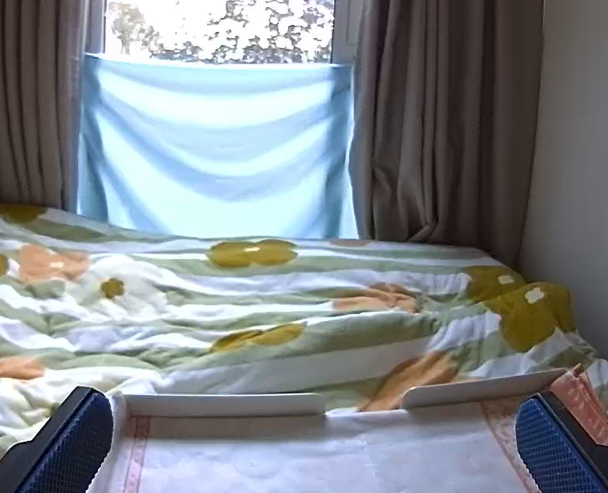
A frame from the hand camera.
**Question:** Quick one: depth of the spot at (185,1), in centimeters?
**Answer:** 164.1

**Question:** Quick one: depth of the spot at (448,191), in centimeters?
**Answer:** 162.7

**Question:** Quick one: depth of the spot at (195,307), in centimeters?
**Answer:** 117.1

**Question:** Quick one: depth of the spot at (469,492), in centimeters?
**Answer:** 47.3

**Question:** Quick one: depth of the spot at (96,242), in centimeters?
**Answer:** 150.2

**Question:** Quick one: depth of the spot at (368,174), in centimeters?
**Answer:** 169.0

